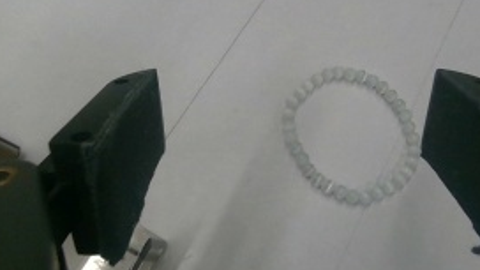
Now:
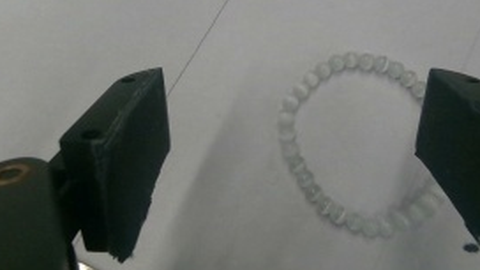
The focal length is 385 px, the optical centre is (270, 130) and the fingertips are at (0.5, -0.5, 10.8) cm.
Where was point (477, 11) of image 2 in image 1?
[434, 40]
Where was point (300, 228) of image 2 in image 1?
[297, 196]
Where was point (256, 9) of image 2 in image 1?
[267, 33]
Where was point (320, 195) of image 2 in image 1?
[313, 171]
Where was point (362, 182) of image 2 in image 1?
[346, 163]
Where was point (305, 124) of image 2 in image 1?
[303, 118]
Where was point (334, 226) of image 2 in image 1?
[324, 195]
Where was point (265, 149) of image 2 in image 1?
[271, 136]
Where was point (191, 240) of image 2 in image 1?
[211, 205]
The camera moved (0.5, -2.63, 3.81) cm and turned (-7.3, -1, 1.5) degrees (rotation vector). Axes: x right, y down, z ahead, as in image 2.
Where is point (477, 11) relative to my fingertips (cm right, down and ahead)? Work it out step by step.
In image 1: (434, 40)
Lens distortion: small
Corrected for the turn = (434, 40) rotated by (7.3, 1, -1.5) degrees = (446, -19)
Shift in x = 446 − 477 = -31 px
Pixels from centre = 446 − 270 = 176 px
Depth = (focal length × move right − pixels from centre × move ahead) / shift = (385 × 0.5 − 176 × 3.81) / (-31) = (192.5 − 670.56) / (-31) = -478.06 / (-31) = 15.4 cm
Right of the camera = (x − centre x) × depth / focal length = (477 − 270) × 15.4 / 385 = 8.3 cm
Down from the camera = (y − centre y) × depth / focal length = (11 − 130) × 15.4 / 385 = -4.8 cm
Offset = (right, down, depth) − fingertips = (8.3, -4.8, 15.4) − (0.5, -0.5, 10.8) = (7.8, -4.3, 4.6) cm
Would closing now pinch that exact spot? no
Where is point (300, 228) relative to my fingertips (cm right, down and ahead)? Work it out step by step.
In image 1: (297, 196)
Lens distortion: small
Corrected for the turn = (297, 196) rotated by (7.3, 1, -1.5) degrees = (304, 146)
Shift in y = 146 − 228 = -82 px
Pixels from centre = 146 − 130 = 16 px
Depth = (focal length × move down − pixels from centre × move ahead) / shift = (385 × (-2.63) − 16 × 3.81) / (-82) = (-1012.55 − 60.96) / (-82) = -1073.51 / (-82) = 13.1 cm
Right of the camera = (x − centre x) × depth / focal length = (300 − 270) × 13.1 / 385 = 1.0 cm
Down from the camera = (y − centre y) × depth / focal length = (228 − 130) × 13.1 / 385 = 3.3 cm
Offset = (right, down, depth) − fingertips = (1.0, 3.3, 13.1) − (0.5, -0.5, 10.8) = (0.5, 3.8, 2.3) cm
Would closing now pinch that exact spot? no
